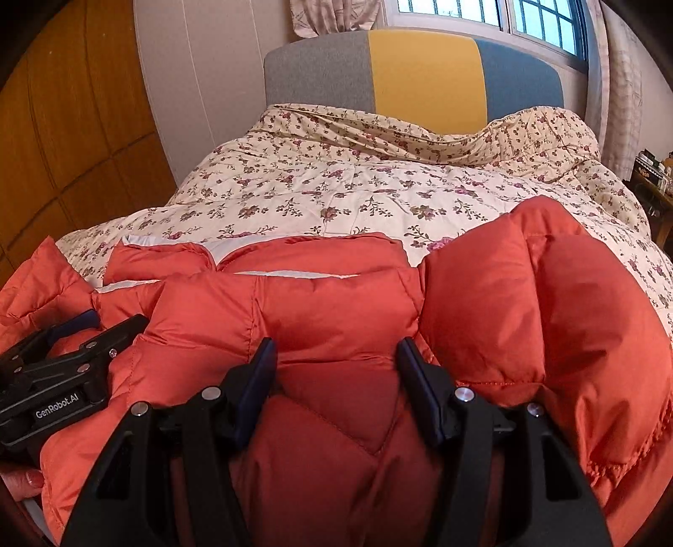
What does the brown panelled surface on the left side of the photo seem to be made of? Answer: Wood
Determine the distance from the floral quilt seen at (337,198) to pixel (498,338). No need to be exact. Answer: 243 millimeters.
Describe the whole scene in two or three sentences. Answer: Black gripper fingers are holding up a puffy, quilted red garment in the foreground, with another black gripper at the left. Behind it is a bed with a flower-patterned cover and a grey, yellow and blue headboard. There is a barred window with curtains above the bed and a brown panelled surface on the left.
